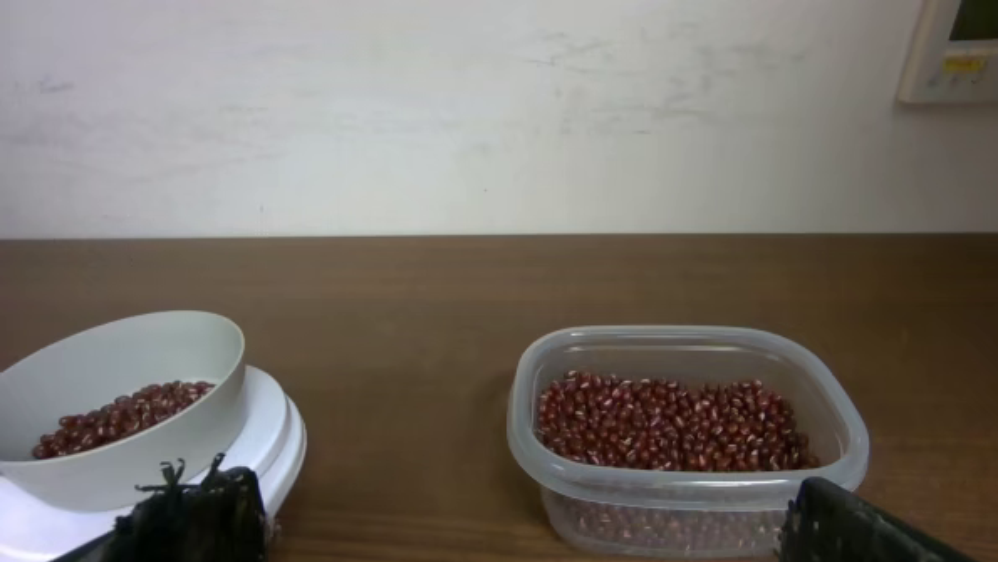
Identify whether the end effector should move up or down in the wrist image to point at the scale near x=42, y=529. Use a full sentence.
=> In the wrist camera image, pointing straight at the scale near x=42, y=529 requires the gripper to move down.
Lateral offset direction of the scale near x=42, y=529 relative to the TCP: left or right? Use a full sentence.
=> In this image, the scale near x=42, y=529 sits on the gripper's left.
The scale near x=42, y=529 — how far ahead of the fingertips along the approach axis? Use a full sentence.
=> Along the tool axis, the scale near x=42, y=529 sits beyond the tool tip by 110 mm.
